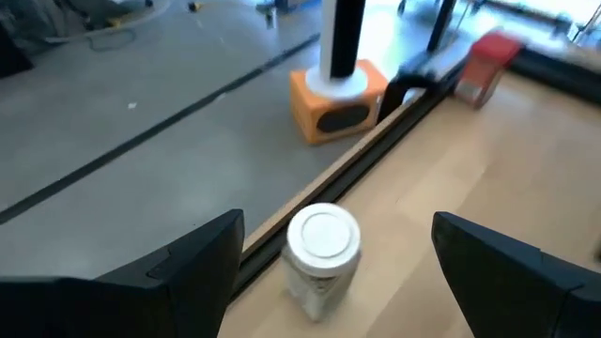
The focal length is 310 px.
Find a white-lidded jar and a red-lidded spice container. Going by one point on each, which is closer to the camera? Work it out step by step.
White-lidded jar: pixel (322, 250), depth ≈ 17.9 cm
Red-lidded spice container: pixel (493, 51), depth ≈ 37.0 cm
Depths: 17.9 < 37.0
Answer: white-lidded jar
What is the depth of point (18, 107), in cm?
174.4
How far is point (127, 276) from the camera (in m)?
0.061
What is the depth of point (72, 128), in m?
1.643
